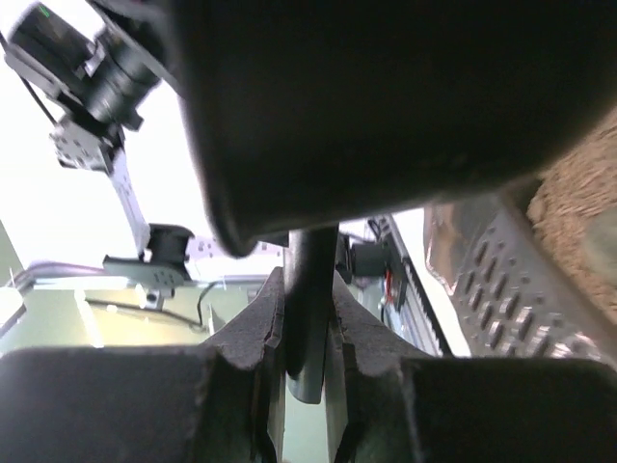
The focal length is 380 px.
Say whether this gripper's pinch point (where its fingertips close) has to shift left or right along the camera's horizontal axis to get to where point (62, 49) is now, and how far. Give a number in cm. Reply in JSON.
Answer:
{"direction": "left", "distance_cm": 24.4}

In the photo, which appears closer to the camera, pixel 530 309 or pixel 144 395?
pixel 144 395

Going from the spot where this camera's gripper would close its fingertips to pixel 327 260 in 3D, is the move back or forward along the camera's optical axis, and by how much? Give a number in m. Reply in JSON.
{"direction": "back", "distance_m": 0.058}

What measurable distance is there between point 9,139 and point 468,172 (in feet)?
2.99

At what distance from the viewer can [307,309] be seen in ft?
0.32

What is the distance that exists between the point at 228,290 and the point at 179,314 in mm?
157

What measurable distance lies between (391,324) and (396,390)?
24.19 inches

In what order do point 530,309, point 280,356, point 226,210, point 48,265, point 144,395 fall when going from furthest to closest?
point 48,265 > point 530,309 > point 280,356 > point 226,210 > point 144,395

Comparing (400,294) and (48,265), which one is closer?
(400,294)

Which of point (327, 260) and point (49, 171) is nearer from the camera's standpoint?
point (327, 260)

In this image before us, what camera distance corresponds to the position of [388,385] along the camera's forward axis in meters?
0.04

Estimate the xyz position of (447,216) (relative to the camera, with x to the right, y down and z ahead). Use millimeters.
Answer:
(65, -7, 179)

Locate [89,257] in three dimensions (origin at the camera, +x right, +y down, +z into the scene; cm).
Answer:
(-59.7, 6.9, 100.3)

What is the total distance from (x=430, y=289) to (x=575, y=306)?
34.0 cm

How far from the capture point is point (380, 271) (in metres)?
0.63

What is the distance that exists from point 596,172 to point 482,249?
0.191 feet

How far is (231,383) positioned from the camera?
43 millimetres

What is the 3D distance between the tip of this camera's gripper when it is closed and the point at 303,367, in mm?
48

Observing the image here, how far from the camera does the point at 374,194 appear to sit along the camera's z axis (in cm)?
5.4

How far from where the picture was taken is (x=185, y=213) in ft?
2.82

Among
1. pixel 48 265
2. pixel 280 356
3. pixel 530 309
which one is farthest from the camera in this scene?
pixel 48 265

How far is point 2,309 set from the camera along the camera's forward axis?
803mm

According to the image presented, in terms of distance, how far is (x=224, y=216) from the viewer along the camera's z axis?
0.177 feet

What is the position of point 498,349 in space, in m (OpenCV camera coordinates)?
(0.072, 0.046, 0.145)

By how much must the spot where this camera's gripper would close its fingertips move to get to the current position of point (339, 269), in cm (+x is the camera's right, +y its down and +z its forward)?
(4.8, 4.6, 46.8)

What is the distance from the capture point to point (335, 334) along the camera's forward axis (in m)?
0.09
